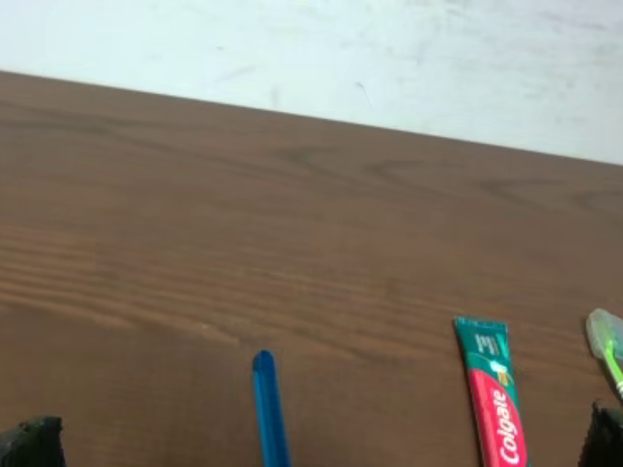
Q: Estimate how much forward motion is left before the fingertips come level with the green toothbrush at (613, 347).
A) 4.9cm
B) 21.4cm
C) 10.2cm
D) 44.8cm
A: B
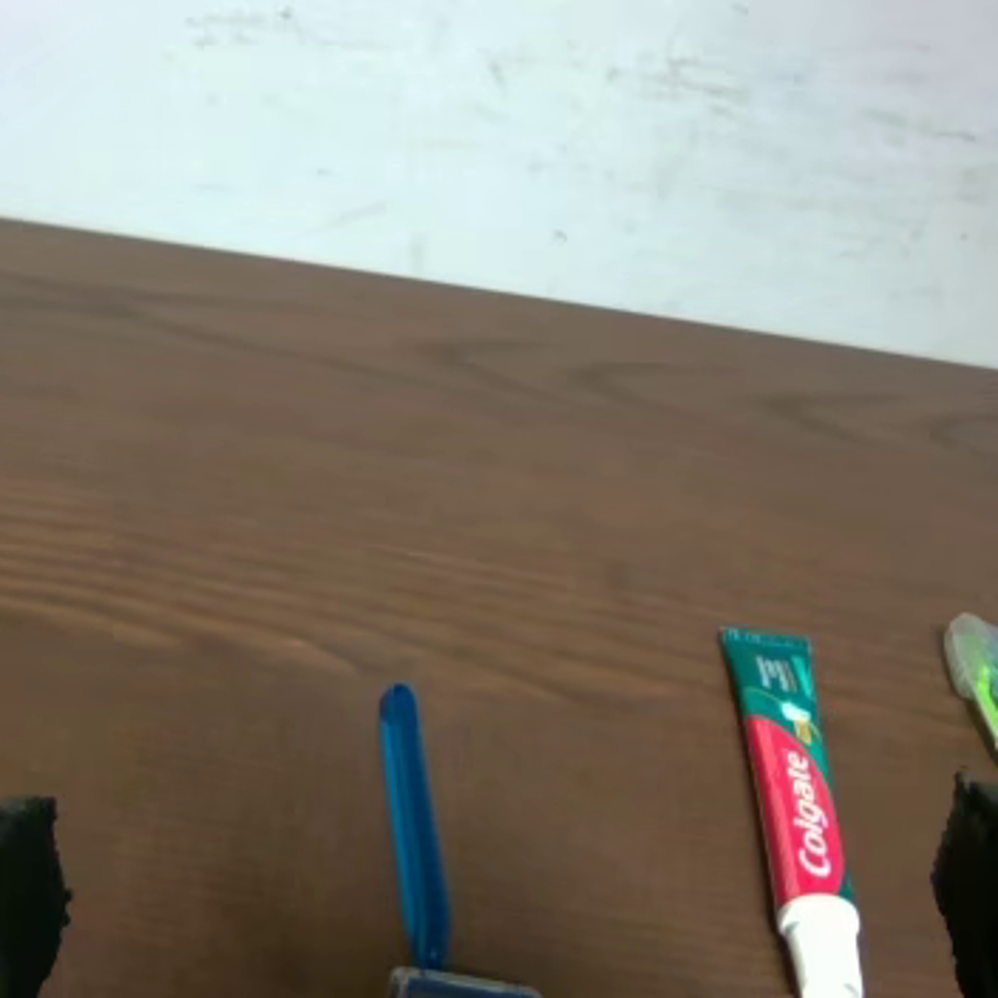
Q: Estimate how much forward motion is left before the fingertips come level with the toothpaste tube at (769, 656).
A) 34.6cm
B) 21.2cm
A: B
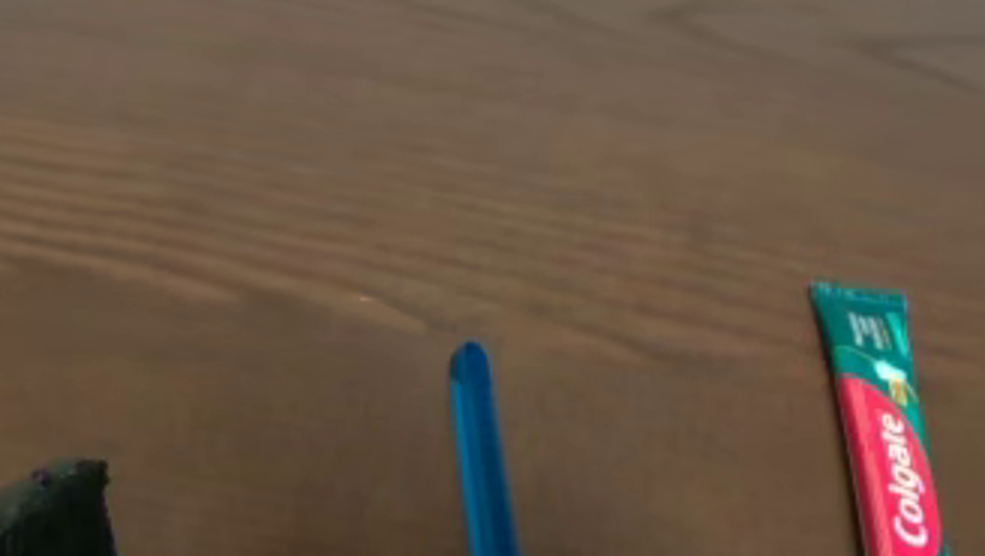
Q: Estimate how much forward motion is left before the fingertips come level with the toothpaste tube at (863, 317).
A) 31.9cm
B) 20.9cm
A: B
